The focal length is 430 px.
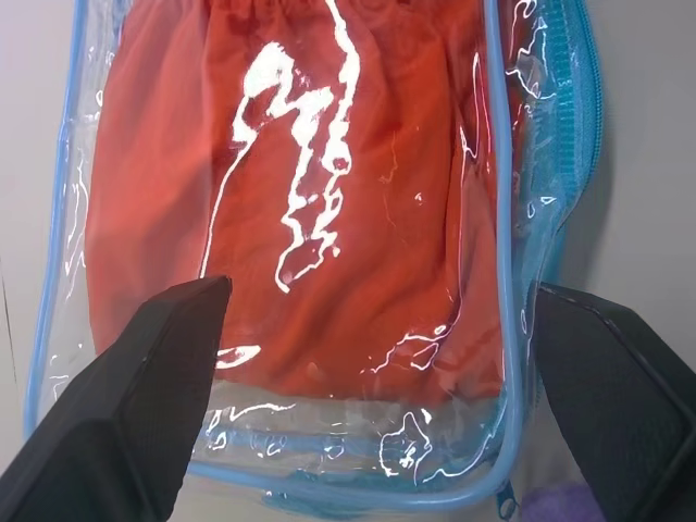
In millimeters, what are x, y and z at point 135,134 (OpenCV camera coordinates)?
(-81, -50, 161)

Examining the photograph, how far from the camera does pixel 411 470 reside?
0.124 m

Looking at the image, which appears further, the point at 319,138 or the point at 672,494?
the point at 319,138

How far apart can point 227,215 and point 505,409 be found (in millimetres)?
106

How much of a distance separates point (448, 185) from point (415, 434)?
0.074m

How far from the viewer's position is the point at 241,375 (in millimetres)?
141

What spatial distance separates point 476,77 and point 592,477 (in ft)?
0.338

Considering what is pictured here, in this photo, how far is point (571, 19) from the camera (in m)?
0.123

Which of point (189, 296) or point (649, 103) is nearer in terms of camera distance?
point (189, 296)

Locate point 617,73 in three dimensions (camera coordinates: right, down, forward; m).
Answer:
(0.077, -0.055, 0.120)

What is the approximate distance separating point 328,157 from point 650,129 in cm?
9.4

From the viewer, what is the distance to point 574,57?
0.399ft

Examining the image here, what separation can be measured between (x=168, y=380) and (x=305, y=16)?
0.135 metres

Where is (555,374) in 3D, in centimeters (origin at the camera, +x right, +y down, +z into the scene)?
(4.3, 2.3, 8.7)

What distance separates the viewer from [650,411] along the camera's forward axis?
0.063m

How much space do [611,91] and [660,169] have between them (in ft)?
0.086

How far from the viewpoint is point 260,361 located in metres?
0.139

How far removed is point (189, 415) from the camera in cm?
7.4

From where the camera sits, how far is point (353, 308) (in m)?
0.127

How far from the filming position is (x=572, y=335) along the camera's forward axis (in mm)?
82

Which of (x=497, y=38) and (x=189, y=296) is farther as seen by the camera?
(x=497, y=38)
